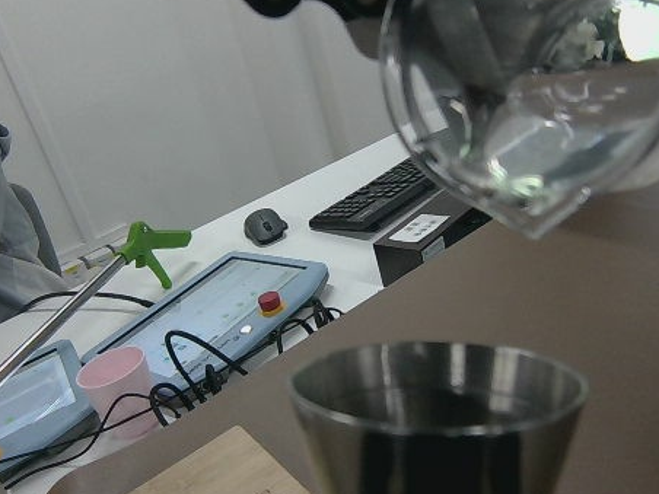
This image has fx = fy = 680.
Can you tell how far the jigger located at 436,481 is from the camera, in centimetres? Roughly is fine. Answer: 9
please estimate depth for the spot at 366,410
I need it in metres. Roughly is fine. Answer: 0.13
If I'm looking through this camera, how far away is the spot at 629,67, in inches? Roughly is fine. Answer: 5
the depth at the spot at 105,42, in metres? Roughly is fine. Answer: 2.38
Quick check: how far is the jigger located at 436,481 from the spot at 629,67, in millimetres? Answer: 82
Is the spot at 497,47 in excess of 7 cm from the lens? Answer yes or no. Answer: Yes.
